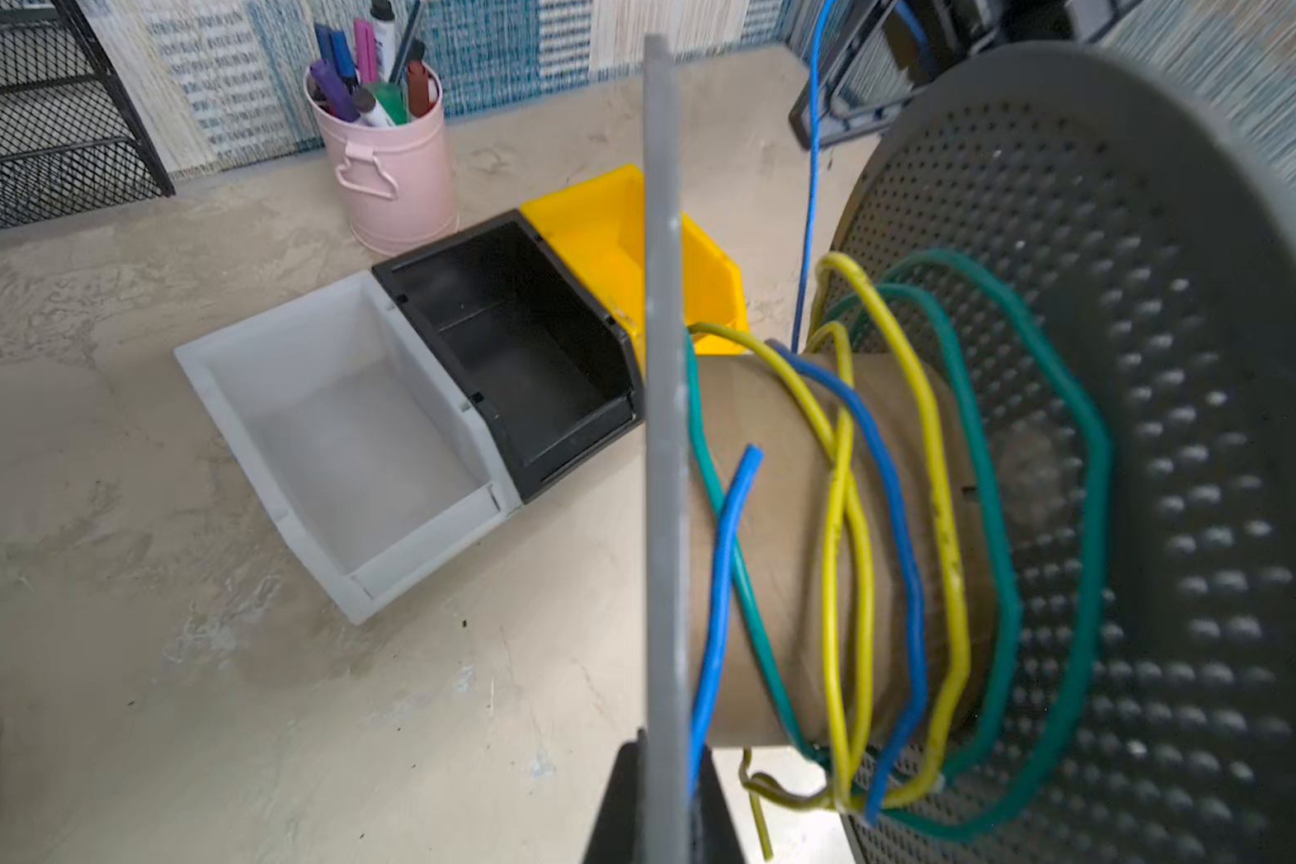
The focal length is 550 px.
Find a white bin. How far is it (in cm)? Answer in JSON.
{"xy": [365, 448], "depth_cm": 40.8}
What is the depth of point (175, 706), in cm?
32.2
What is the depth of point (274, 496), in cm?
30.9
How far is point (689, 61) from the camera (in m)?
0.743
